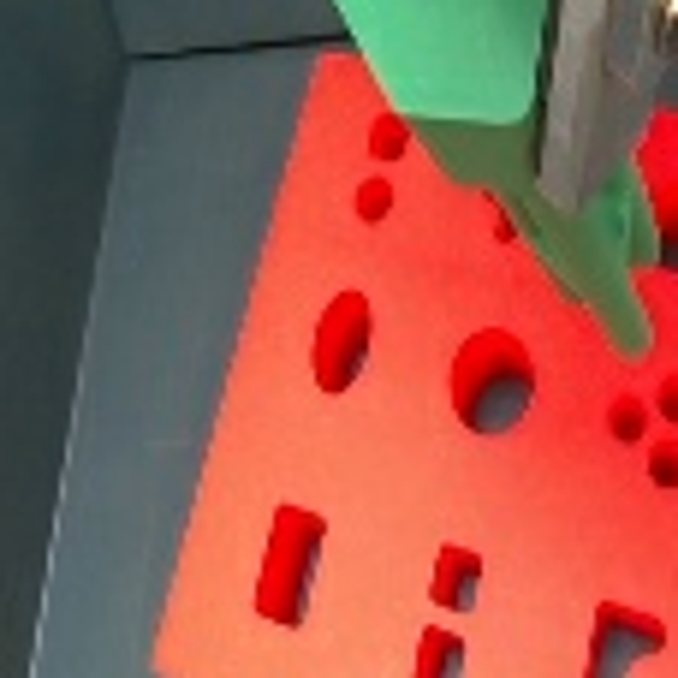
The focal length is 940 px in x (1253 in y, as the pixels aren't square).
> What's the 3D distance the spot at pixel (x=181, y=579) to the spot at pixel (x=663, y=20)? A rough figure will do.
34 cm
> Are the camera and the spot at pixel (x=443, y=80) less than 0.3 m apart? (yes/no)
yes
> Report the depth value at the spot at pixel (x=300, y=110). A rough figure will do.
52 cm
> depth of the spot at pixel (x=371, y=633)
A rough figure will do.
38 cm
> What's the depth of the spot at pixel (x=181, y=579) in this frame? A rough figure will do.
41 cm
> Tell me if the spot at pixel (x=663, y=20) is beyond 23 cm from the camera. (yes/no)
no
